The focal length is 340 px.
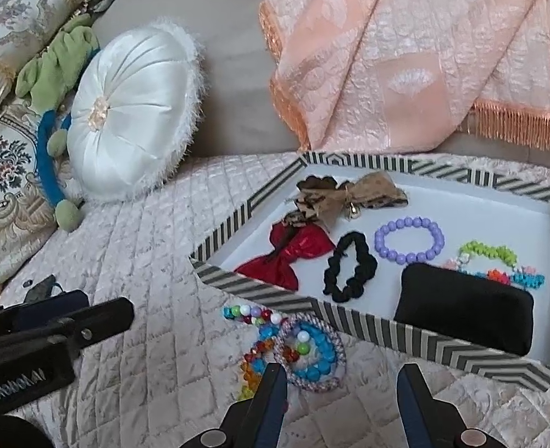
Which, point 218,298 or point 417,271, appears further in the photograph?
point 218,298

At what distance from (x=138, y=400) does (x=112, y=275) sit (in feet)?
0.740

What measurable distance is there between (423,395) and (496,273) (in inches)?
7.84

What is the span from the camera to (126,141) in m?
0.575

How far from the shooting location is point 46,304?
17.8 cm

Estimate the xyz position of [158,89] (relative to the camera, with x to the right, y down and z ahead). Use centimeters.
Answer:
(-21.4, -24.4, 55.3)

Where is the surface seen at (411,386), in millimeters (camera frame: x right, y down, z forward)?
(43, 52, 94)

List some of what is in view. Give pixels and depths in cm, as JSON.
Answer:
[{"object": "striped tray", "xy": [444, 344], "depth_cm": 18.2}]

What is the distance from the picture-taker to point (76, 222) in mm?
637

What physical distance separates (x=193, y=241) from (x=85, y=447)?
27.5 centimetres

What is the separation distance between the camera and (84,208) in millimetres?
703

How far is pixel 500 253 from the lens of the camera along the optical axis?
0.254 meters

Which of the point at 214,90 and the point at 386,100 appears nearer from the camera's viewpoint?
the point at 386,100

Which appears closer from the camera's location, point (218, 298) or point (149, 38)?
point (218, 298)

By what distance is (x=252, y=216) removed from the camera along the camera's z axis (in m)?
0.393

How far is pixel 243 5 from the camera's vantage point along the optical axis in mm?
540

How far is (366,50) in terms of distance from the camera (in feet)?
1.464

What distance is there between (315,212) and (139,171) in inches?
15.64
